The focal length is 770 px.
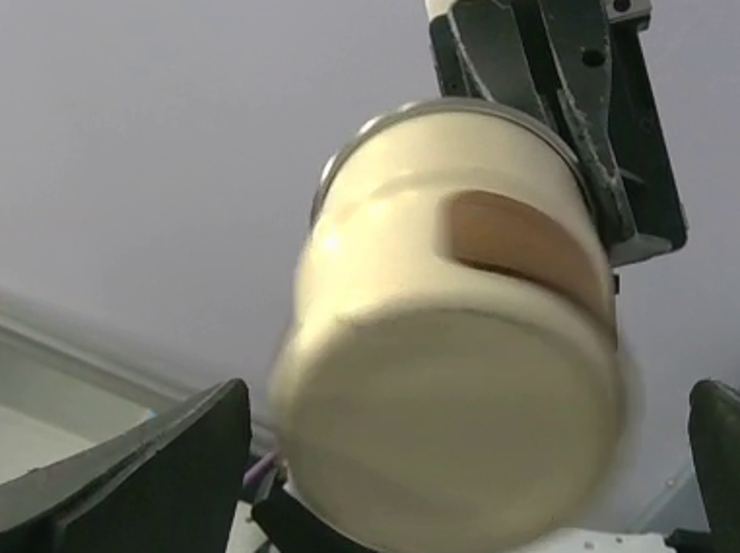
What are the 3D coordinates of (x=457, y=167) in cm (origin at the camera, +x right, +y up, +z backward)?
(1.8, 2.2, -15.4)

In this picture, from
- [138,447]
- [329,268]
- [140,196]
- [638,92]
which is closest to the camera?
[138,447]

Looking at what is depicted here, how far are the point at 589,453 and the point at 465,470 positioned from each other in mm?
20

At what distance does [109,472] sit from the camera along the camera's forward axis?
0.10m

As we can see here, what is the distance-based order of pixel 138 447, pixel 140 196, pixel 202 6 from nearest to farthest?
pixel 138 447, pixel 202 6, pixel 140 196

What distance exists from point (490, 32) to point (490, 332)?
16.6 cm

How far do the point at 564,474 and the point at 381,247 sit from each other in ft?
0.16

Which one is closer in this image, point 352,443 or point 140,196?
point 352,443

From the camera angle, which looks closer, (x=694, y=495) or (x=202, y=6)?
(x=202, y=6)

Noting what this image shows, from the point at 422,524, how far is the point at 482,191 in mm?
62

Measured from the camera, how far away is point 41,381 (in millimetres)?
3064

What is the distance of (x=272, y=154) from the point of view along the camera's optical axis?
724mm

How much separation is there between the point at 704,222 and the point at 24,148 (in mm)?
642

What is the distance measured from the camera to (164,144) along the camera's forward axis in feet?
2.42

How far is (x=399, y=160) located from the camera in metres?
0.16

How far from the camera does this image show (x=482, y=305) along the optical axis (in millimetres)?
112

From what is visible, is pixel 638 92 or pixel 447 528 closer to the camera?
pixel 447 528

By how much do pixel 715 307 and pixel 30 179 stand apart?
0.68 meters

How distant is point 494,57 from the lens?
245 millimetres

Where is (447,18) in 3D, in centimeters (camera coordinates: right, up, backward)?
(2.7, 9.0, -26.8)

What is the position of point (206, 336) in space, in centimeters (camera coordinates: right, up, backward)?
(-16.9, -6.4, -83.1)

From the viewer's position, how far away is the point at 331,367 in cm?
11.9

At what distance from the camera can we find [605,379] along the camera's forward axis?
0.12 m
